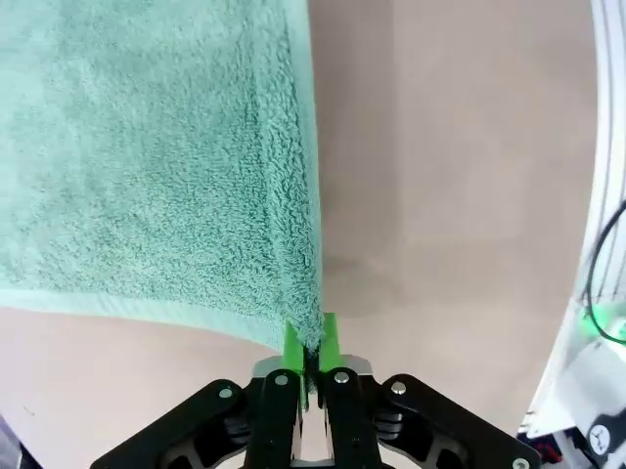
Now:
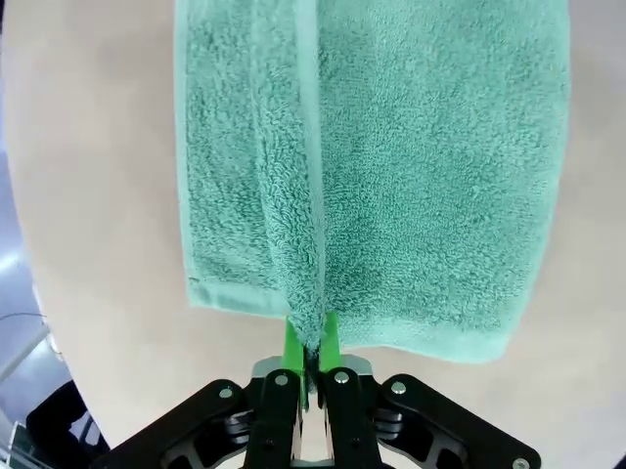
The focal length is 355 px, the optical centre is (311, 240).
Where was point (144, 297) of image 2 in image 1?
out of view
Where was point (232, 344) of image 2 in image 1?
[15, 333]
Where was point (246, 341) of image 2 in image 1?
[19, 331]
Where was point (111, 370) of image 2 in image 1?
out of view
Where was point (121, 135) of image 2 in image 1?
out of view
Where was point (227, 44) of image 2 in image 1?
out of view
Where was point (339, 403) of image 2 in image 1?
on the gripper
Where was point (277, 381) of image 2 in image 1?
on the gripper
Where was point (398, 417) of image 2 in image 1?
on the gripper
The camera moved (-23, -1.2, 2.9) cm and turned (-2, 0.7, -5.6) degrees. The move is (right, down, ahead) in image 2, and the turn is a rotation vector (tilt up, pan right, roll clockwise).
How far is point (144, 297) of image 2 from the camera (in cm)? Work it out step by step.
Same point in image 1: out of view, so can't triangulate
Depth by eye ≈ 19.7 cm
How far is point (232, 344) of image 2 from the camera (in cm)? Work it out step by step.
Same point in image 1: (15, 333)
Lens distortion: too large to triangulate
Depth by eye ≈ 20.3 cm
